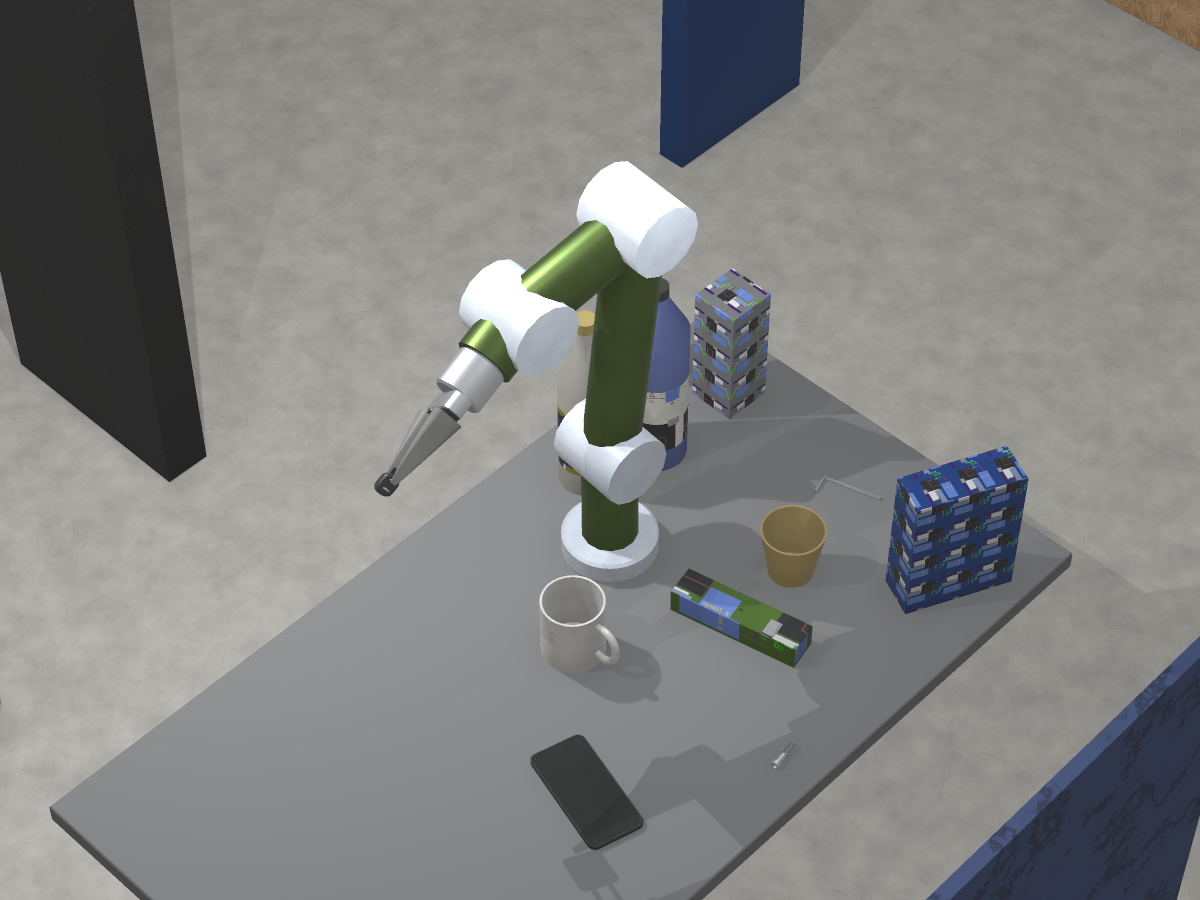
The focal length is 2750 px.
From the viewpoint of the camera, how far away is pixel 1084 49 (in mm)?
5417

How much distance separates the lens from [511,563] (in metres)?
3.650

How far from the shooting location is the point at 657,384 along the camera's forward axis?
11.921 ft

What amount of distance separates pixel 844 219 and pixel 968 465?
165.7 cm

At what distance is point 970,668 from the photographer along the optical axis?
14.367 feet

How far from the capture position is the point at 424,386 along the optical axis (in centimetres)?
480.1

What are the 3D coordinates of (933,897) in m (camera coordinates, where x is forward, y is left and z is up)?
(3.158, -0.383, -0.513)

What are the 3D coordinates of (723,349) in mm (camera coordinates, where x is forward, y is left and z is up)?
(3739, -168, 136)

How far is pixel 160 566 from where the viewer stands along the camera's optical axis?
4.526 m

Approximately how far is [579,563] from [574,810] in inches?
15.01

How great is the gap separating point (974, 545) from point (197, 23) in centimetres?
252.0

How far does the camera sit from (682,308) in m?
4.930

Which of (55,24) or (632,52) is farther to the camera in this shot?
(632,52)

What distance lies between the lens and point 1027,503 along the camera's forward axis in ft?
15.139

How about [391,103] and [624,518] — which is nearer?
[624,518]

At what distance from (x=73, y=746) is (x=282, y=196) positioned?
4.215ft

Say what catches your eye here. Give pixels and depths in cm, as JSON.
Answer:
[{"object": "box", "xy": [741, 617], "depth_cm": 353.8}]
